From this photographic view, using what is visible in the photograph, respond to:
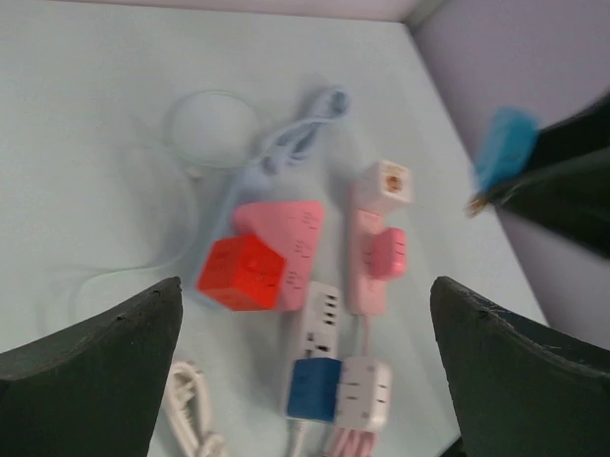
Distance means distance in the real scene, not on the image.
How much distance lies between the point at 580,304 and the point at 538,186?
685 millimetres

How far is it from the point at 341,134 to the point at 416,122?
19.5 centimetres

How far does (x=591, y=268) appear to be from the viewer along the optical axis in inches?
29.64

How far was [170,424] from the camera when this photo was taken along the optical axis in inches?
15.30

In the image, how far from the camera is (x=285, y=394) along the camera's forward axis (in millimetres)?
474

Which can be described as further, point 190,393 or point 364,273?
point 364,273

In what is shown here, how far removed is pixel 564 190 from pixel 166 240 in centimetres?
38.5

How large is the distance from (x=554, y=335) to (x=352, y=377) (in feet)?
1.104

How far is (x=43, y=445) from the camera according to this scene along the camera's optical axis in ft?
0.238

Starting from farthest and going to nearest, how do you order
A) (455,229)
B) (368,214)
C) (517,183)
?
(455,229)
(368,214)
(517,183)

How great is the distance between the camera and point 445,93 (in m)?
0.880

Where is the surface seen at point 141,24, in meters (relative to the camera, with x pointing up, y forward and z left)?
(0.266, 0.549, 0.212)

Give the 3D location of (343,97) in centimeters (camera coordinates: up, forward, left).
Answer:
(20.4, 65.9, -6.0)

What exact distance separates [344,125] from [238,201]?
0.885ft

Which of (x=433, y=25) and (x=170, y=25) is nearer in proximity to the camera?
(x=170, y=25)

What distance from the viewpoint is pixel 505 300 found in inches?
29.45

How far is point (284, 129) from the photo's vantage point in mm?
580

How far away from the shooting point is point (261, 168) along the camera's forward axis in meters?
0.561

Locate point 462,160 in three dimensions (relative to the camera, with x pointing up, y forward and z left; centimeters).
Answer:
(13.3, 81.9, -30.6)

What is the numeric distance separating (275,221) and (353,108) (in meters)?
0.309

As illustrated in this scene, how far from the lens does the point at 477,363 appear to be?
104mm

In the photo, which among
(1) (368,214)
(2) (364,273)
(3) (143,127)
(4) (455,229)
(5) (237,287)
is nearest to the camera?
(5) (237,287)

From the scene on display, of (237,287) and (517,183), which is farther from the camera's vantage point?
(237,287)
